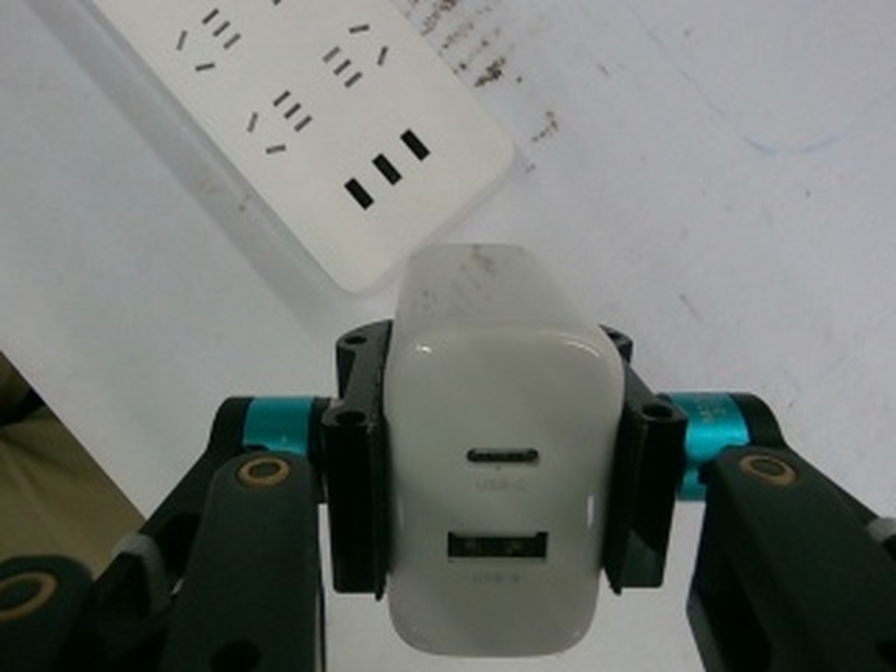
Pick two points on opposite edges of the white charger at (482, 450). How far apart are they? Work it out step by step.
Real size ≈ 2.9 cm
Opposite edges: (390, 450), (614, 450)
Size in pixels = 614 - 390 = 224 px
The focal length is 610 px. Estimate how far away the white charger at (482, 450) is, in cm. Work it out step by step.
Distance from the camera = focal length · real size / size in pixels = 610 · 2.9 / 224 = 7.9 cm
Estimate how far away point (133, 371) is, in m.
0.262
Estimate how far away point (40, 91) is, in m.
0.261
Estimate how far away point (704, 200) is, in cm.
25.6
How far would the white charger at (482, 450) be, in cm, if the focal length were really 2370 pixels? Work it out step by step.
Distance from the camera = focal length · real size / size in pixels = 2370 · 2.9 / 224 = 30.7 cm
